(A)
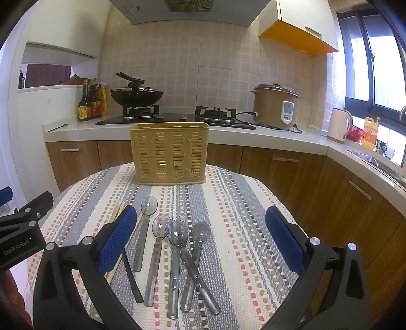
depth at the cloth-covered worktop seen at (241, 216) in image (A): 12 inches.
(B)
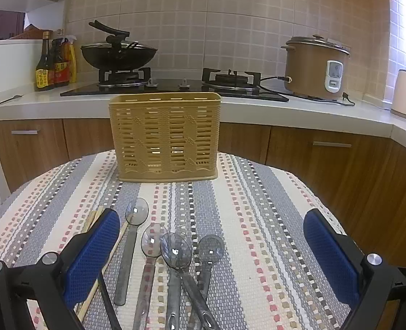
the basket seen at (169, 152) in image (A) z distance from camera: 14 inches.
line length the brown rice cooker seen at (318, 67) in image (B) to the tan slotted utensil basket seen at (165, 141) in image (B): 26 inches.
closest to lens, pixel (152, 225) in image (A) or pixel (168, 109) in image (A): Pixel (152, 225) in image (A).
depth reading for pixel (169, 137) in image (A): 13 inches.
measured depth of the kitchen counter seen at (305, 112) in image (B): 21 inches.
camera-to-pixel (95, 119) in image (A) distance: 30 inches.
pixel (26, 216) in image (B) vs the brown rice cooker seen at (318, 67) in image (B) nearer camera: Pixel (26, 216) in image (B).
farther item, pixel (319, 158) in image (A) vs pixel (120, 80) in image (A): Pixel (120, 80) in image (A).
